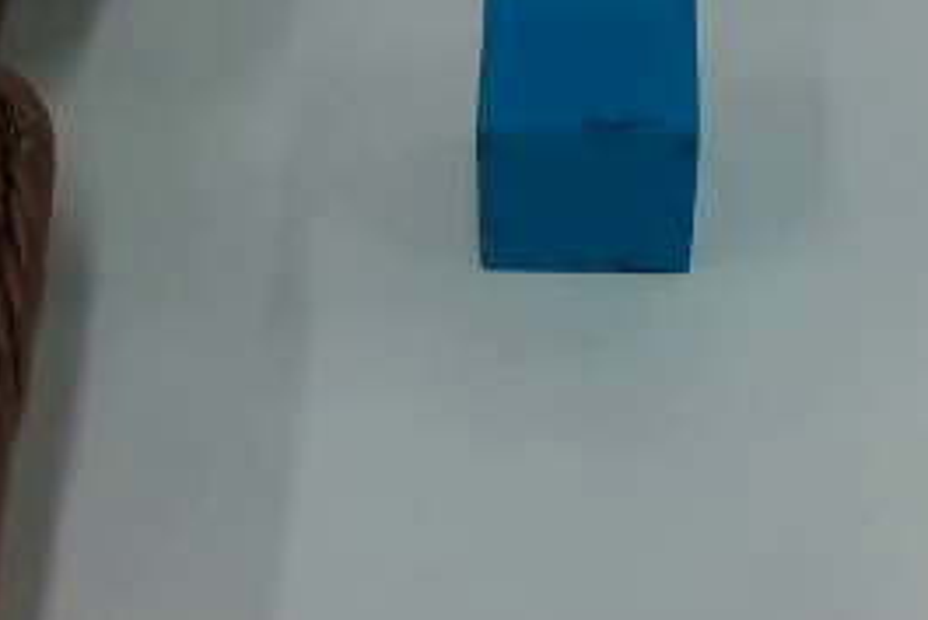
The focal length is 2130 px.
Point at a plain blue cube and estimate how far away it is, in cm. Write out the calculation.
Position in the image: (583, 61)
Endpoints: (478, 126), (698, 126)
Size in the image = 698 - 478 = 220 px
Actual size ≈ 4.8 cm
Depth = focal length * actual size / size in the image = 2130 * 4.8 / 220 = 46.5 cm
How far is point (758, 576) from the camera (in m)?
0.45
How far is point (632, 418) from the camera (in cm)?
47.2
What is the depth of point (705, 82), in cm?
54.0
